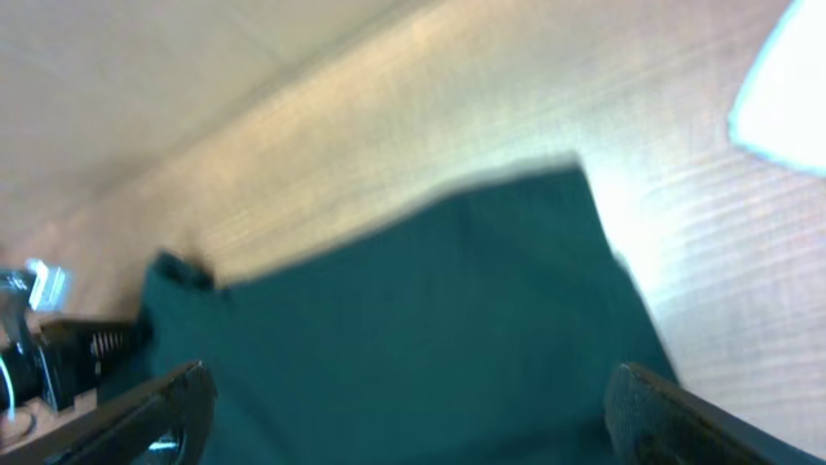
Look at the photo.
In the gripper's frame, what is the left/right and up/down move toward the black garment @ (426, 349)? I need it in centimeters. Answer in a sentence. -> Go 1.3 cm right and 15.9 cm down.
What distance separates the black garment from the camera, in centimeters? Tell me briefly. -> Roughly 34.2 cm from the viewpoint.
